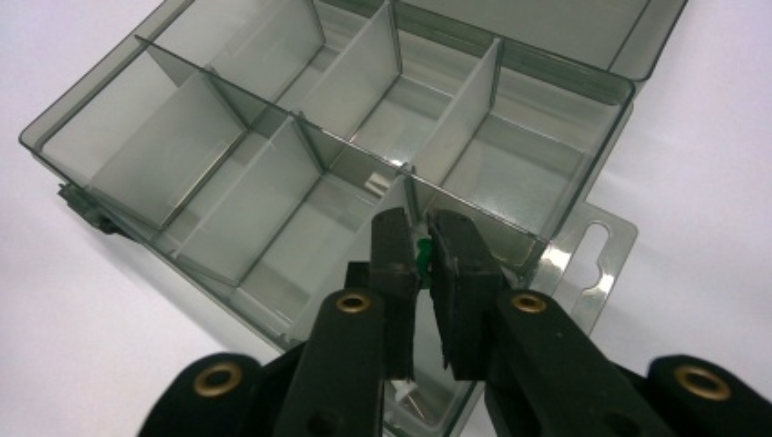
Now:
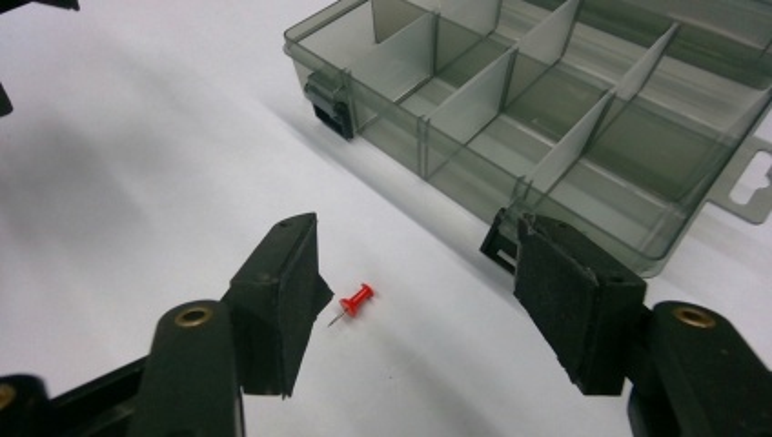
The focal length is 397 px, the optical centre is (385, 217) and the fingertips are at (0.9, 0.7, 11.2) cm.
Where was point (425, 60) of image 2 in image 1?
[228, 118]
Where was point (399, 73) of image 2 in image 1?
[187, 153]
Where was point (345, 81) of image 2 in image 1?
[92, 198]
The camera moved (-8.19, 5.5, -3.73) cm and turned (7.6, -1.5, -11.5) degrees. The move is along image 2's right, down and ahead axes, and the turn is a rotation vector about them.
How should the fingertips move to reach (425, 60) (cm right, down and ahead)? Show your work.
In image 1: (228, 118)
Lens distortion: small
Corrected for the turn = (228, 118) rotated by (-7.6, 1.5, 11.5) degrees = (261, 146)
Parallax in x = 261 - 425 = -164 px
Pixels from centre = 261 - 385 = -124 px
Depth = (focal length * move right - pixels from centre * move ahead) / parallax = (397 * (-8.19) - (-124) * (-3.73)) / (-164) = (-3251.43 - 462.52) / (-164) = -3713.95 / (-164) = 22.6 cm
Right of the camera = (x - centre x) * depth / focal length = (425 - 385) * 22.6 / 397 = 2.3 cm
Down from the camera = (y - centre y) * depth / focal length = (60 - 217) * 22.6 / 397 = -8.9 cm
From the fingertips = (right, down, depth) - fingertips = (2.3, -8.9, 22.6) - (0.9, 0.7, 11.2) = (1.4, -9.6, 11.4) cm
Between the fingers? no
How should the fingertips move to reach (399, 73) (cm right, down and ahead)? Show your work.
In image 1: (187, 153)
Lens distortion: small
Corrected for the turn = (187, 153) rotated by (-7.6, 1.5, 11.5) degrees = (214, 170)
Parallax in x = 214 - 399 = -185 px
Pixels from centre = 214 - 385 = -171 px
Depth = (focal length * move right - pixels from centre * move ahead) / parallax = (397 * (-8.19) - (-171) * (-3.73)) / (-185) = (-3251.43 - 637.83) / (-185) = -3889.26 / (-185) = 21.0 cm
Right of the camera = (x - centre x) * depth / focal length = (399 - 385) * 21.0 / 397 = 0.7 cm
Down from the camera = (y - centre y) * depth / focal length = (73 - 217) * 21.0 / 397 = -7.6 cm
From the fingertips = (right, down, depth) - fingertips = (0.7, -7.6, 21.0) - (0.9, 0.7, 11.2) = (-0.2, -8.3, 9.8) cm
Between the fingers? no
